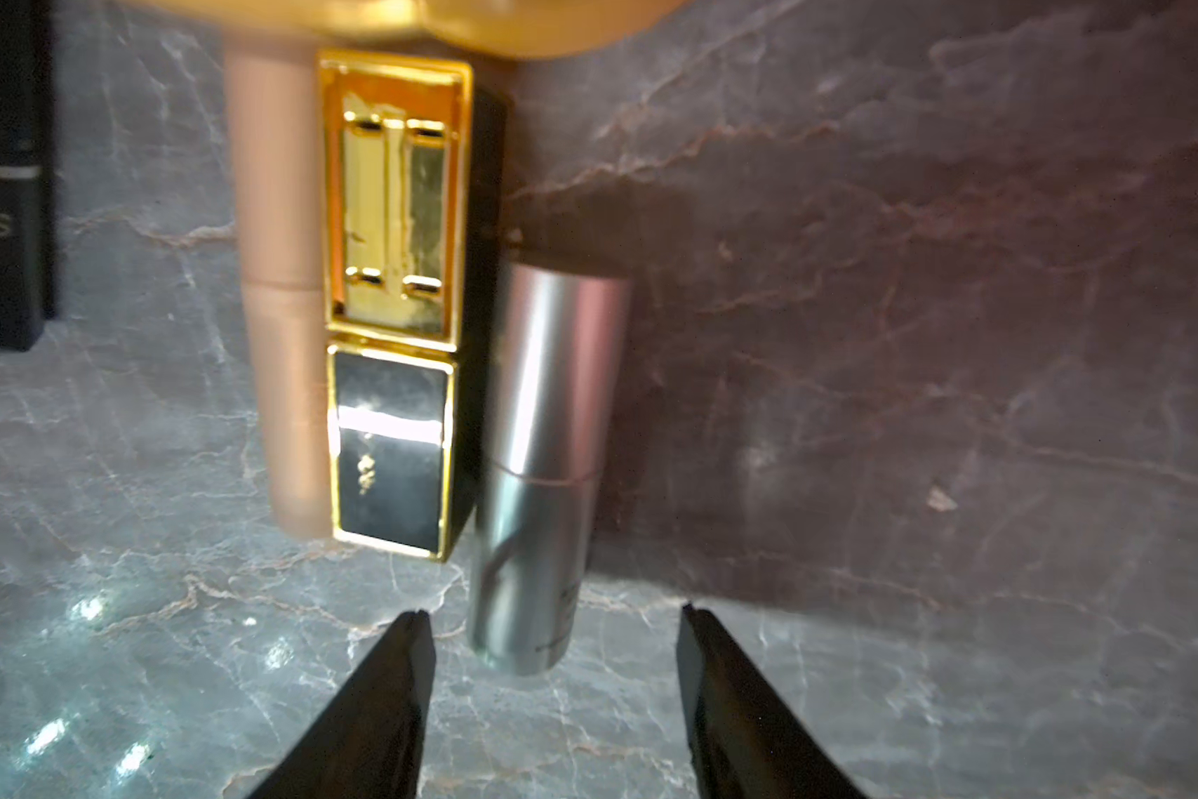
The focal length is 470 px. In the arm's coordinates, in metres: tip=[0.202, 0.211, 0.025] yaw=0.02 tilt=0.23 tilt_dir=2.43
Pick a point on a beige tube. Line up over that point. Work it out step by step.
Beige tube: at (279, 288)
Spot straight below the gripper: (552, 641)
Offset right in the picture ≈ -0.048 m
Offset up in the picture ≈ 0.065 m
Picture right, in the arm's axes = (cos(yaw), sin(yaw)) = (cos(0.02), sin(0.02)) = (1.000, 0.020)
Picture up, in the arm's axes = (-sin(yaw), cos(yaw)) = (-0.020, 1.000)
Move = offset right × picture right + offset up × picture up = -0.048 × (1.000, 0.020) + 0.065 × (-0.020, 1.000) = (-0.049, 0.064) m
New position = tip + move = (0.202, 0.211) + (-0.049, 0.064) = (0.153, 0.275) m
Length of the move = √((-0.049)² + 0.064²) = 0.081 m
Lined up before moving (within 0.02 m)? 0.081 ≥ 0.02, so no
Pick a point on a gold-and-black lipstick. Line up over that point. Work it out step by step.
Gold-and-black lipstick: at (396, 309)
Spot straight below the gripper: (552, 641)
Offset right in the picture ≈ -0.025 m
Offset up in the picture ≈ 0.063 m
Picture right, in the arm's axes = (cos(yaw), sin(yaw)) = (cos(0.02), sin(0.02)) = (1.000, 0.020)
Picture up, in the arm's axes = (-sin(yaw), cos(yaw)) = (-0.020, 1.000)
Move = offset right × picture right + offset up × picture up = -0.025 × (1.000, 0.020) + 0.063 × (-0.020, 1.000) = (-0.026, 0.062) m
New position = tip + move = (0.202, 0.211) + (-0.026, 0.062) = (0.176, 0.273) m
Length of the move = √((-0.026)² + 0.062²) = 0.067 m
Lined up before moving (within 0.02 m)? 0.067 ≥ 0.02, so no
